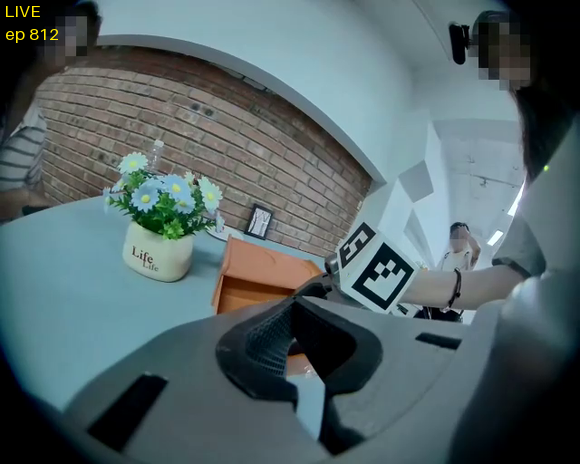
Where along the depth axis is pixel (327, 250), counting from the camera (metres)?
0.927 m or so.
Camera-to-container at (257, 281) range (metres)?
Roughly 0.201 m from the viewpoint.
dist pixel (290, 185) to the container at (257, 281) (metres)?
Approximately 0.581 m.
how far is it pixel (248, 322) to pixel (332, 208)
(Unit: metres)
Looks like 0.846 m.
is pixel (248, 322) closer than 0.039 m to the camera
no
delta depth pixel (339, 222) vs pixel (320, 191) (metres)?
0.130 m farther.
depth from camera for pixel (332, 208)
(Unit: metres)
0.838 m from the camera.
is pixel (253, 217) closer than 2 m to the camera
yes
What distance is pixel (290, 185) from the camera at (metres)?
Roughly 0.686 m.
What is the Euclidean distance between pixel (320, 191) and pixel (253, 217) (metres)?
0.409 m
